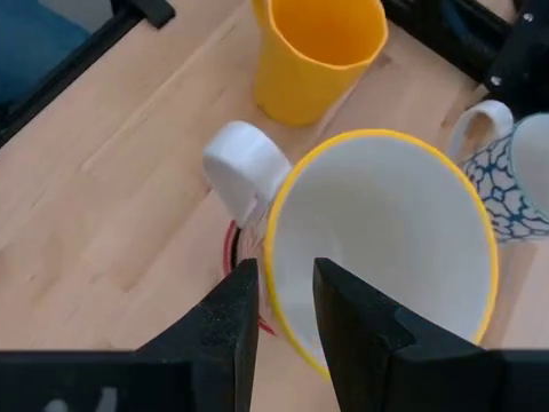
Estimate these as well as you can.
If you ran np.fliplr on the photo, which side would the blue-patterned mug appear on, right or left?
Left.

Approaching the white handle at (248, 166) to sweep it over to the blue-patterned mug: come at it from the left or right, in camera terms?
Left.

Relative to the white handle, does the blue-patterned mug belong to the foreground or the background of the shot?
The background.

